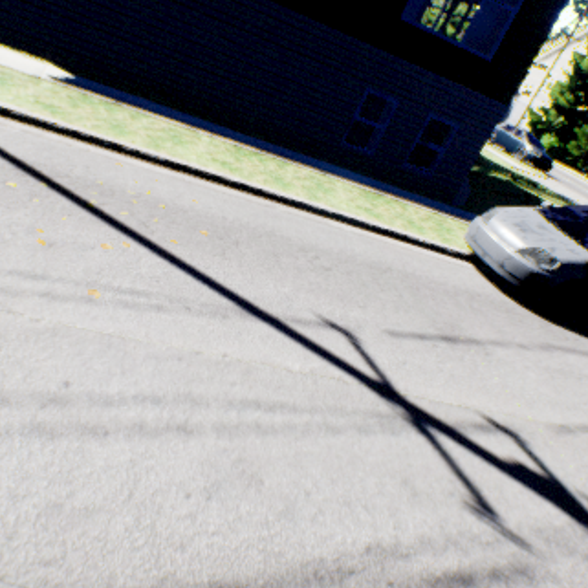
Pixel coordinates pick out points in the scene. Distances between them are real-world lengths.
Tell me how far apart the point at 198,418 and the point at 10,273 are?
74.7 inches

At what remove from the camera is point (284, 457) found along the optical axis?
394 centimetres

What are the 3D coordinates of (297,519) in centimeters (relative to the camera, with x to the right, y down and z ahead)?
(0, 132, 352)

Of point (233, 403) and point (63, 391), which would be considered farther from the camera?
point (233, 403)

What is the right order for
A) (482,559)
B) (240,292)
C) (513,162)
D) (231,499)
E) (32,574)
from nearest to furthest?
(32,574), (231,499), (482,559), (240,292), (513,162)

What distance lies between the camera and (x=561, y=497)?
200 inches

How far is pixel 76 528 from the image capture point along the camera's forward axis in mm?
2815

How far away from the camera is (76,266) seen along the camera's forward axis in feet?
15.9

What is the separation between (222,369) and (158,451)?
1.11 m

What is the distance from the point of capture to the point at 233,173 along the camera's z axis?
884cm

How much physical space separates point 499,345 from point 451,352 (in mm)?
1148

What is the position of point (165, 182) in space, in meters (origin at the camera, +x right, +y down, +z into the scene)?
(-1.73, -1.49, 7.60)

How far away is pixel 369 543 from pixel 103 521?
1.61 metres

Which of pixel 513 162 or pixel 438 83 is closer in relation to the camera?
pixel 438 83

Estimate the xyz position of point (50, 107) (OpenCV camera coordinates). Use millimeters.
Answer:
(-3463, -2644, 7918)

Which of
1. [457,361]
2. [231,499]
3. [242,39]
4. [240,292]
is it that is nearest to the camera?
[231,499]

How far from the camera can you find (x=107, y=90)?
1005 centimetres

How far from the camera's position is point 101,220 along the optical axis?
5806 mm

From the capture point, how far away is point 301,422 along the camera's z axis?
14.3 feet

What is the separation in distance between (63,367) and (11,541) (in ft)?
4.30

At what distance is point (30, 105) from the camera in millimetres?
7631

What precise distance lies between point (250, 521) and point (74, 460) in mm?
1038

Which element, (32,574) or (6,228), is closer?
(32,574)
